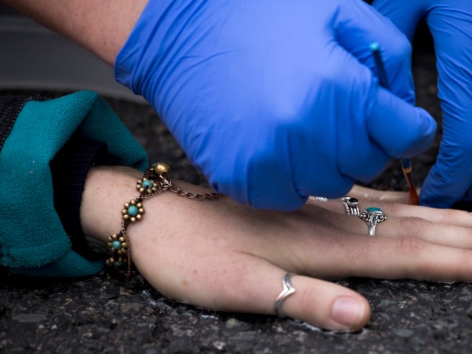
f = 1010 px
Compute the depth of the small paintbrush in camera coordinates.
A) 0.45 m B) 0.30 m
A
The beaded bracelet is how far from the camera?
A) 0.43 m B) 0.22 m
A
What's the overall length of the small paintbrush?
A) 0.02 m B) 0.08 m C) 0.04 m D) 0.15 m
B
